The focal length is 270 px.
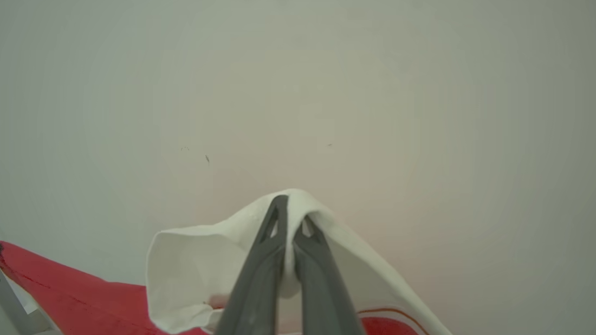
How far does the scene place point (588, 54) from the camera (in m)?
0.15

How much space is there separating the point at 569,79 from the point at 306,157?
0.633ft

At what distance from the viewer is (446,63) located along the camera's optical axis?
0.19 meters

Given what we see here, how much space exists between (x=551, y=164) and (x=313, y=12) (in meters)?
0.21

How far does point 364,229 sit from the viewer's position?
0.24 metres

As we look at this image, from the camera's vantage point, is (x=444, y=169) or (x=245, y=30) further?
(x=245, y=30)

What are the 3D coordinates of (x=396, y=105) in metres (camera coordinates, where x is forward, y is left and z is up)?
(0.209, -0.078, 0.049)

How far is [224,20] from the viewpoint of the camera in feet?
0.87

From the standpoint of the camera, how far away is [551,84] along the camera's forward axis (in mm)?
166

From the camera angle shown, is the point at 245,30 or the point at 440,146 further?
the point at 245,30

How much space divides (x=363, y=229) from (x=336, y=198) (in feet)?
0.12

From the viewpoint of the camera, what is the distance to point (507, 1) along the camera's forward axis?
166 mm

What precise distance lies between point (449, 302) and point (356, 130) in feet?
0.56

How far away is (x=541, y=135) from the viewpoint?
174mm

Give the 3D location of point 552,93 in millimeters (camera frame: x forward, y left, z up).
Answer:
(166, -165, 48)

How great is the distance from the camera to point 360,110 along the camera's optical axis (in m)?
0.22

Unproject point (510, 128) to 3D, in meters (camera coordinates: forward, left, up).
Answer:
(0.181, -0.147, 0.027)

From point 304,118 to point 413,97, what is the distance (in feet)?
0.31

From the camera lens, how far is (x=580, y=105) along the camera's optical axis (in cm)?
16.1

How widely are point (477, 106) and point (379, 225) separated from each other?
0.397 ft
